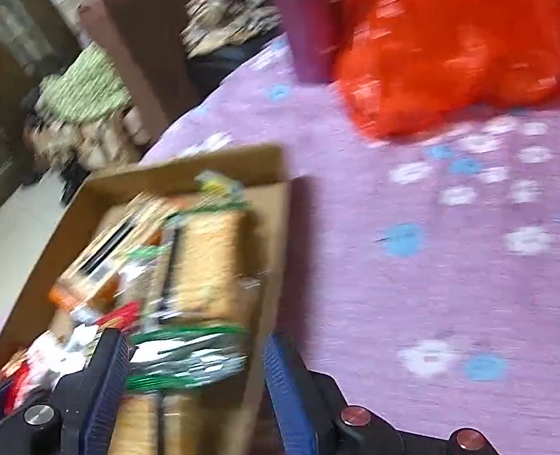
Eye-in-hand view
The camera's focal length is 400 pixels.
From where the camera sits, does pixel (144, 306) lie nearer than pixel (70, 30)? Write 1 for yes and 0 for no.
1
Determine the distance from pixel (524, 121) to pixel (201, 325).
Estimated: 29.3 centimeters.
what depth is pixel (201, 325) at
I'd say 20.4 centimeters.
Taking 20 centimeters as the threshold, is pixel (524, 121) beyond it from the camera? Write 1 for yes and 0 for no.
1
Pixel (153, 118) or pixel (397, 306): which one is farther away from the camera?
It would be pixel (153, 118).
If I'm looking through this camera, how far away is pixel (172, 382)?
That's 18.6 centimeters.
